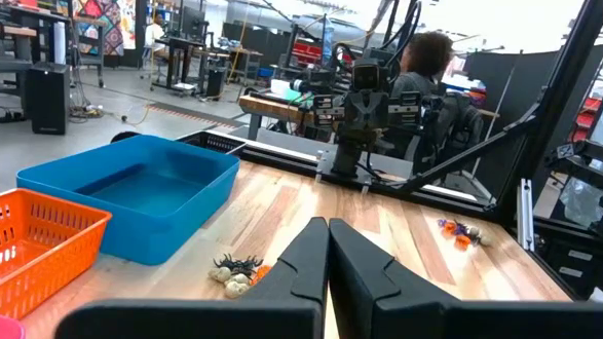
distance camera point (209, 51)
I need it in m. Return JSON. Answer: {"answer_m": 4.945}
distance camera point (105, 259)
I need it in m. Return JSON. Answer: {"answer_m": 0.357}
distance camera point (572, 29)
I need it in m. Return JSON. Answer: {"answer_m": 0.620}
distance camera point (96, 247)
I need it in m. Return JSON. Answer: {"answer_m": 0.335}
